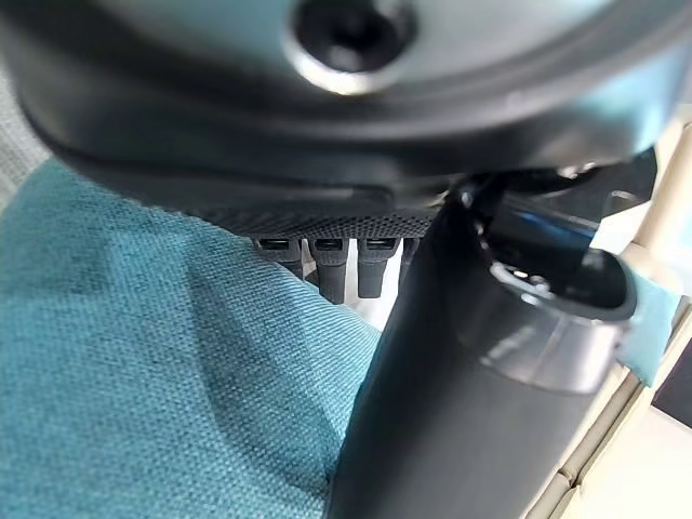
<question>Estimate the camera's range to the spot at pixel 114,403.</question>
<answer>~9.5 cm.</answer>
<question>Estimate the camera's range to the spot at pixel 43,275.</question>
<answer>~11.5 cm.</answer>
<question>Estimate the camera's range to the spot at pixel 193,114.</question>
<answer>~4.9 cm.</answer>
<question>Estimate the camera's range to the spot at pixel 482,237.</question>
<answer>~6.0 cm.</answer>
<question>Estimate the camera's range to the spot at pixel 389,334.</question>
<answer>~7.3 cm.</answer>
<question>Estimate the camera's range to the spot at pixel 48,461.</question>
<answer>~8.4 cm.</answer>
<question>What's the depth of the spot at pixel 411,475 in this frame?</question>
<answer>~7.1 cm.</answer>
<question>Kindly provide the distance between the spot at pixel 389,334 and the spot at pixel 114,403.</question>
<answer>~8.5 cm.</answer>
